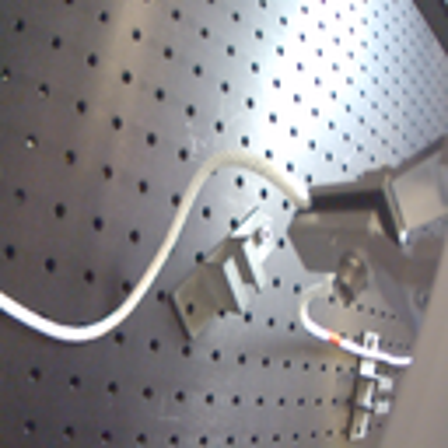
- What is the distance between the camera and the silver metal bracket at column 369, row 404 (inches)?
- About 14.3 inches from the camera.
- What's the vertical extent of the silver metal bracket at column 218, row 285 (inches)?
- Its top is 1.2 inches up.
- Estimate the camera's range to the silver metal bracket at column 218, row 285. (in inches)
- I'd say 9.7 inches.
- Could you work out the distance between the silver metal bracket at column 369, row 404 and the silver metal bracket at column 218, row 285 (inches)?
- ~9.0 inches
